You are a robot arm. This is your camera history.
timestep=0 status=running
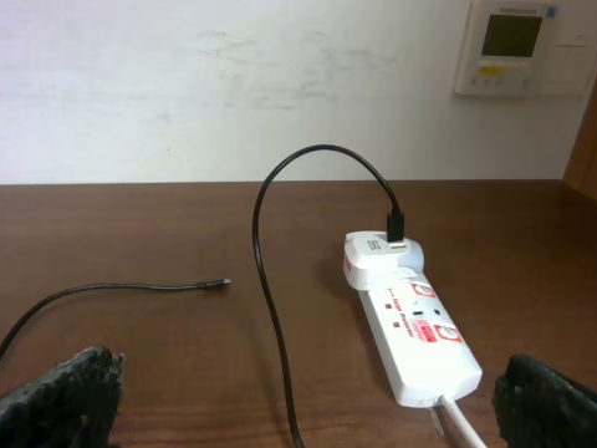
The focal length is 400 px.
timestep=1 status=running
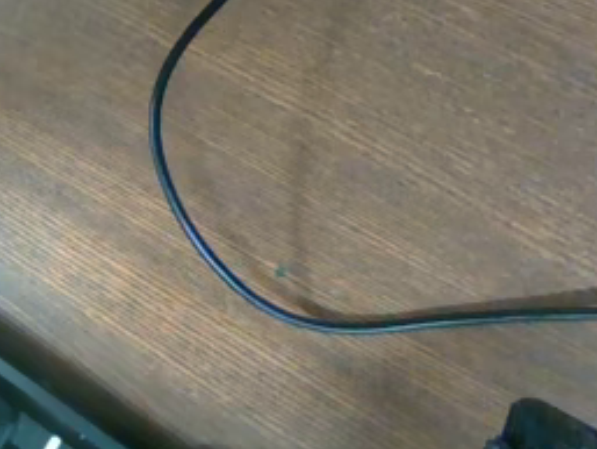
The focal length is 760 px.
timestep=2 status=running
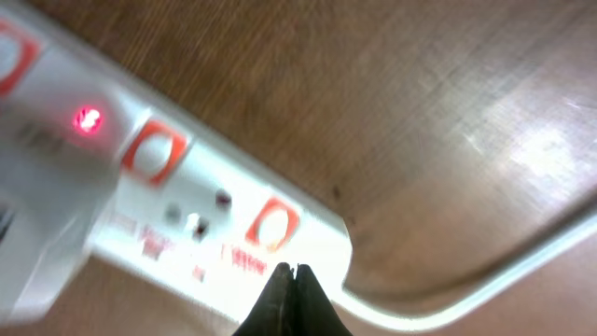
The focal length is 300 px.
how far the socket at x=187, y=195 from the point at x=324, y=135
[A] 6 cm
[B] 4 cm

[A] 6 cm

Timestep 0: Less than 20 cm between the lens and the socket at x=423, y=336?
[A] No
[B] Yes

[A] No

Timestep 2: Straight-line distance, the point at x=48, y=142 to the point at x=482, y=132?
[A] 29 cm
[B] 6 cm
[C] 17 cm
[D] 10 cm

[C] 17 cm

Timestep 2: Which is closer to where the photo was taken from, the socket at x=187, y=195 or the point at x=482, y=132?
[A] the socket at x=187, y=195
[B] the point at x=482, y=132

[A] the socket at x=187, y=195

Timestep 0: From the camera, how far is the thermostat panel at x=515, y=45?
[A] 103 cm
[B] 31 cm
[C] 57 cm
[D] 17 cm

[C] 57 cm

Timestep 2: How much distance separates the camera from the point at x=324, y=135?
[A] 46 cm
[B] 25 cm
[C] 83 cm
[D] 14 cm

[D] 14 cm

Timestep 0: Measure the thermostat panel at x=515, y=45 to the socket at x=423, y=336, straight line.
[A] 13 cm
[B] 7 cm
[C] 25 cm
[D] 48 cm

[D] 48 cm

